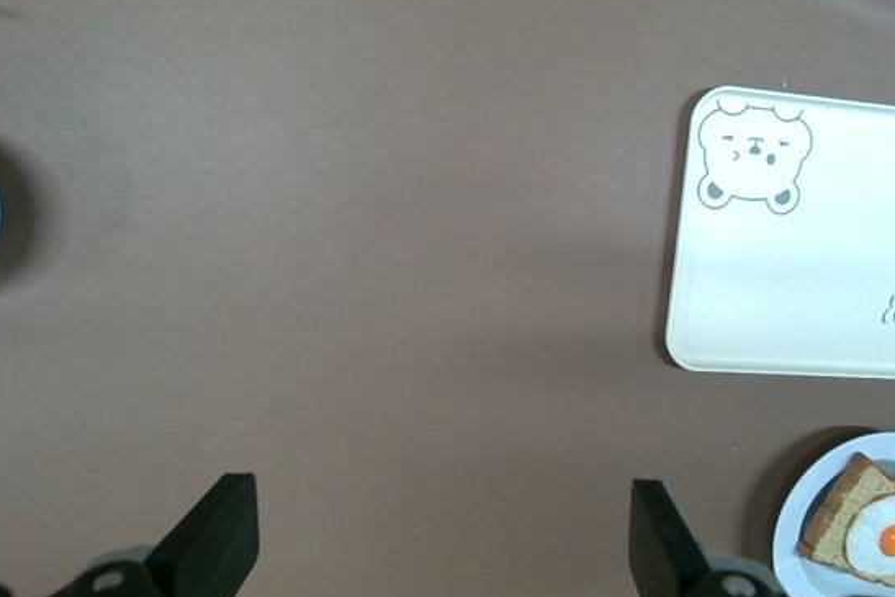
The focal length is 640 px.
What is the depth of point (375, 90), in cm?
54.5
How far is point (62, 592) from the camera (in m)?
0.105
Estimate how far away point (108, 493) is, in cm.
55.7
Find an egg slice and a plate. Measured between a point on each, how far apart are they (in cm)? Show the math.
Egg slice: pixel (892, 535), depth ≈ 61.1 cm
Plate: pixel (841, 233), depth ≈ 61.5 cm
Gap in the image plane ≈ 29.9 cm
Depth gap = 61.5 − 61.1 = 0.4 cm
Straight-line distance = √(gap in the image plane² + depth gap²) = √(29.9² + 0.4²) = 29.9 cm
